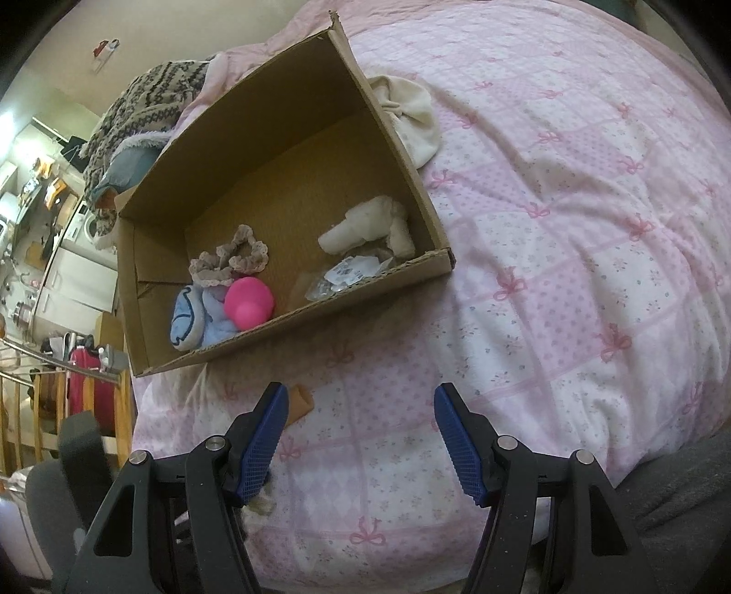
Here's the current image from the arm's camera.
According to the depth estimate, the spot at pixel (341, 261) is 21 cm from the camera.
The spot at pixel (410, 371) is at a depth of 18 cm.
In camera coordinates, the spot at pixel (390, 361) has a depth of 19 cm.
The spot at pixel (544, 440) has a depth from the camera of 12 cm.
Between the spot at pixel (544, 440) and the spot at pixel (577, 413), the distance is 3 cm.
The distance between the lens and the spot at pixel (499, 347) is 15 cm.
